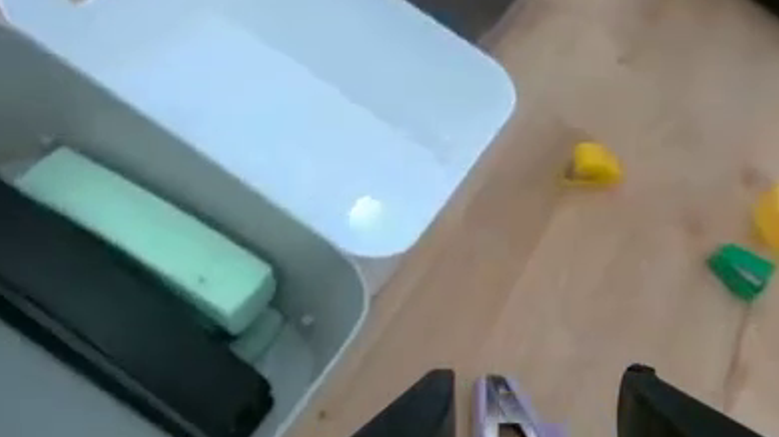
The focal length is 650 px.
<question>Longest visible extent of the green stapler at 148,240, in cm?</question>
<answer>11.3</answer>
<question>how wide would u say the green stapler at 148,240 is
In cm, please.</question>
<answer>2.7</answer>
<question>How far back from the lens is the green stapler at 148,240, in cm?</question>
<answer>25.3</answer>
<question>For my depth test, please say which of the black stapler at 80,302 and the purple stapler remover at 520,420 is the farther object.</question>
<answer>purple stapler remover</answer>
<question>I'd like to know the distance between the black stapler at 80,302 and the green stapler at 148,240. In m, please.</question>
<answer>0.034</answer>
